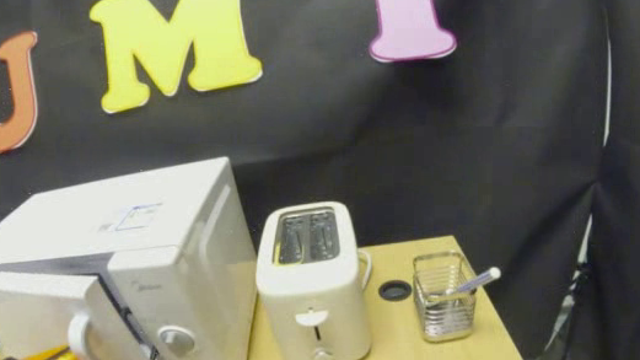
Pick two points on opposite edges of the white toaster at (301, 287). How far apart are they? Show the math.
Actual size ≈ 12.1 cm
Opposite edges: (259, 293), (364, 279)
Size in the image = √((364 − 259)² + (293 − 279)²) = 106 px
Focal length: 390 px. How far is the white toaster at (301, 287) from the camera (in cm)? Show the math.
Distance from the camera = focal length × actual size / size in the image = 390 × 12.1 / 106 = 44.5 cm
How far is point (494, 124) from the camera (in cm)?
74.1
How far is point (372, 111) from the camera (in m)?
0.726
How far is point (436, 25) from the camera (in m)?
0.636
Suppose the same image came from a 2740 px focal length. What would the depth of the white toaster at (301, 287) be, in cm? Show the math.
Distance from the camera = focal length × actual size / size in the image = 2740 × 12.1 / 106 = 312.8 cm
